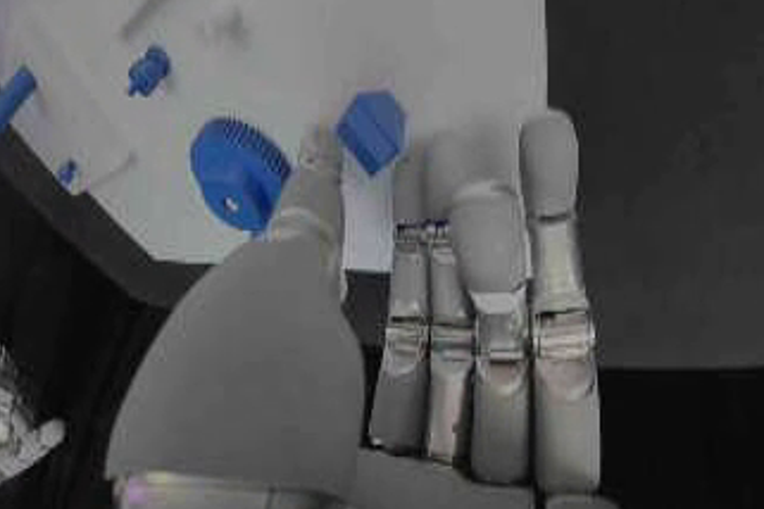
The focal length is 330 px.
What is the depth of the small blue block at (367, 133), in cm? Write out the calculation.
Actual span ≈ 2.5 cm
Opposite edges: (347, 150), (401, 107)
Apparent span = √((401 - 347)² + (150 - 107)²) = 69 px
Depth = focal length × actual span / apparent span = 330 × 2.5 / 69 = 12.0 cm
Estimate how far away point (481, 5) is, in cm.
8.6
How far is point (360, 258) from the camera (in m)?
0.201
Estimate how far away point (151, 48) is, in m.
0.120
